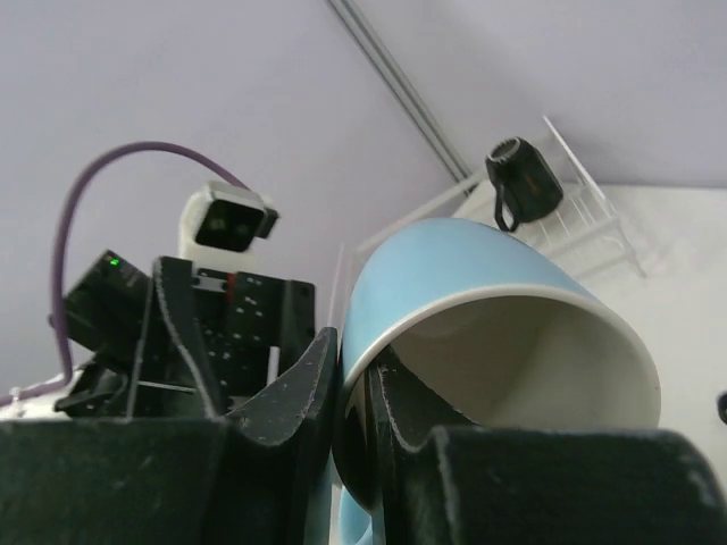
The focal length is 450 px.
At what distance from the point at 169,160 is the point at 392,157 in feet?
1.360

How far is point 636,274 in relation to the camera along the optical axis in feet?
1.791

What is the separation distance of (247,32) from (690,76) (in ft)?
2.063

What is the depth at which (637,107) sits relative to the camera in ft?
1.810

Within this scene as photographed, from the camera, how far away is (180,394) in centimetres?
24.7

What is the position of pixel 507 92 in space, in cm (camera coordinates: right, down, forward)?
(22.4, -28.6, 69.0)

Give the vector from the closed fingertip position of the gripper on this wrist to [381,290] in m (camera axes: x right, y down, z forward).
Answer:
(0.009, -0.016, -0.025)

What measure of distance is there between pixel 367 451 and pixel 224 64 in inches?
29.98

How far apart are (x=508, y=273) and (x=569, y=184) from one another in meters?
0.723

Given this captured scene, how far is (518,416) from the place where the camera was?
0.159 m

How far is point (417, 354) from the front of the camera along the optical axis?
178 mm

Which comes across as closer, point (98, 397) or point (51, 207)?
point (98, 397)

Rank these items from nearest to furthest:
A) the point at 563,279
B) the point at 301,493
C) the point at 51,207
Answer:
the point at 301,493
the point at 563,279
the point at 51,207

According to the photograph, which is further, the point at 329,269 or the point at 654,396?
the point at 329,269

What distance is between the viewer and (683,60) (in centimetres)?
47.2

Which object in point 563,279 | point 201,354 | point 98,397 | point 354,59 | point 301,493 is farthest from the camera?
point 354,59

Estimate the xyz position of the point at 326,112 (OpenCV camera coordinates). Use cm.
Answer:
(-6.7, -29.9, 81.4)

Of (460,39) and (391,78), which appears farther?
(391,78)

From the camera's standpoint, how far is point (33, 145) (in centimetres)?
63.4

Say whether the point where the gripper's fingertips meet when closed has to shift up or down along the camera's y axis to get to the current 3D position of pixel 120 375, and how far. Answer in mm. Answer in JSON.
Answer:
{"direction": "down", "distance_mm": 60}

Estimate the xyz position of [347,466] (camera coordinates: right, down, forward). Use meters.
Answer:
(-0.004, 0.048, 0.113)

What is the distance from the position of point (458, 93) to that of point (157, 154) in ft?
1.691

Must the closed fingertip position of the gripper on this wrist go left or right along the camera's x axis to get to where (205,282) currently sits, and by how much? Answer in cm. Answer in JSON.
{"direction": "left", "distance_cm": 10.3}

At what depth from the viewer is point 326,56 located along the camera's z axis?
792 mm

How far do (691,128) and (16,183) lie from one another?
0.900 m

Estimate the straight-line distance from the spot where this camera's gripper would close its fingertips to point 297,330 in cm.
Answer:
16.3

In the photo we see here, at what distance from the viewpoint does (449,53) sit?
2.335 feet
